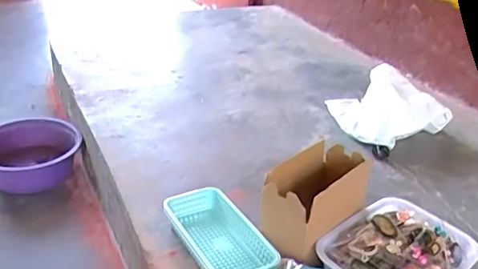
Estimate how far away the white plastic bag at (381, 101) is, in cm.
135.3
